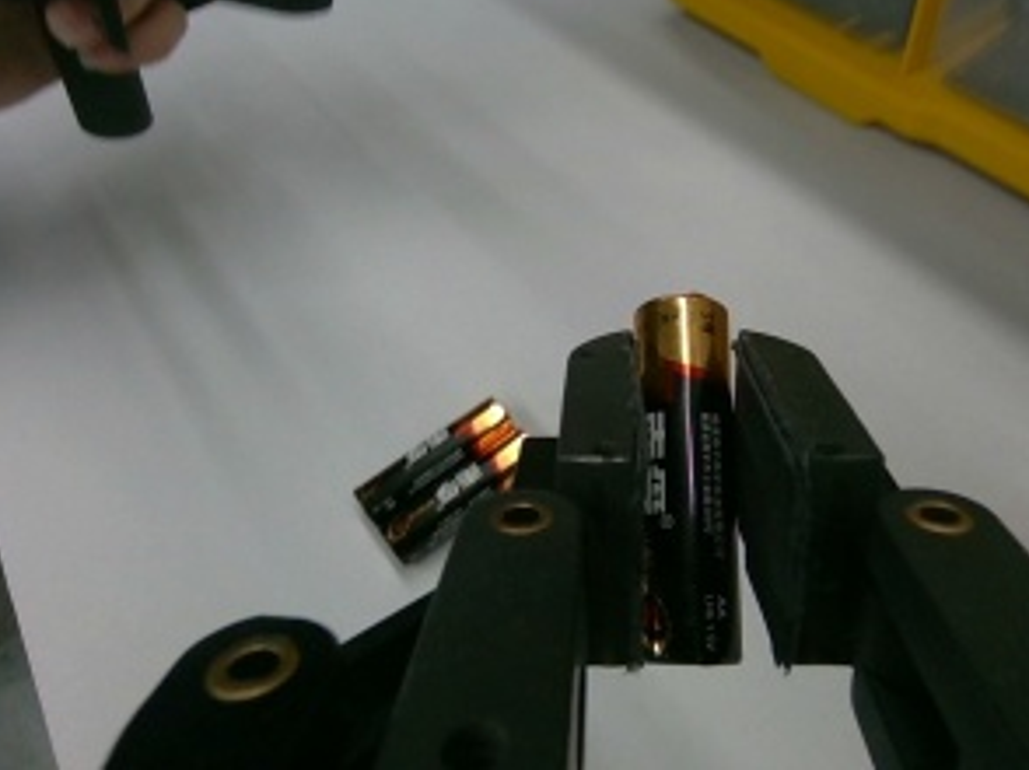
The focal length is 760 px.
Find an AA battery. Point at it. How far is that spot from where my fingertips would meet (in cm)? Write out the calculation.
Where the fingertips would meet: at (681, 393), depth ≈ 11.2 cm
AA battery: at (680, 334), depth ≈ 10.6 cm
Ahead = object depth - fingertip depth = 10.6 - 11.2 = -0.6 cm
Right of the fingertips ≈ -0.1 cm
Down from the fingertips ≈ -0.9 cm
Straight-line distance = sqrt(ahead^2 + right^2 + down^2) = sqrt((-0.6)^2 + (-0.1)^2 + (-0.9)^2) = 1.1 cm
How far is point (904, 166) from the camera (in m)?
0.29
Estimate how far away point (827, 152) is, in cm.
30.2
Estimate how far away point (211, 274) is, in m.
0.29
